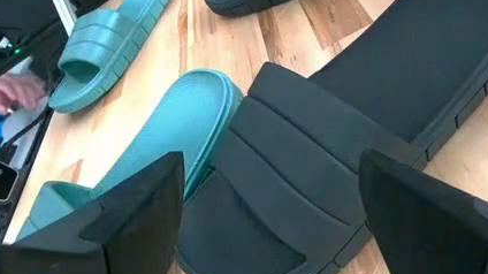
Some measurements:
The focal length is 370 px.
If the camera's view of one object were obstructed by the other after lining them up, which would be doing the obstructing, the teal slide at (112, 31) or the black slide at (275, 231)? the black slide
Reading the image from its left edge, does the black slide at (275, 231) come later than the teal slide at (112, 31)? yes
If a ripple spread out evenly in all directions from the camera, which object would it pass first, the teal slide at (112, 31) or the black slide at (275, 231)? the black slide
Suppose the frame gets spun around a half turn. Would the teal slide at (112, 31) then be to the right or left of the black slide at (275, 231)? right
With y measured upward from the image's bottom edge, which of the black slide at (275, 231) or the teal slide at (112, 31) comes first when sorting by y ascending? the black slide
